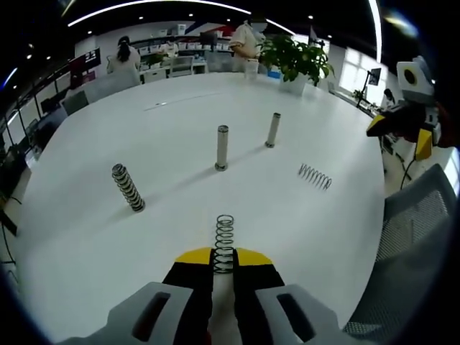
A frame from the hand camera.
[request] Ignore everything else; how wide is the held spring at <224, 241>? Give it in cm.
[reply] 1.7 cm
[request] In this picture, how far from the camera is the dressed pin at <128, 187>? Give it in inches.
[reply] 4.7 in
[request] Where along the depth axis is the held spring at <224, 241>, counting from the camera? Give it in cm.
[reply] 13.2 cm
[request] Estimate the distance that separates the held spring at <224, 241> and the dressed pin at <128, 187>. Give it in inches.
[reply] 4.1 in
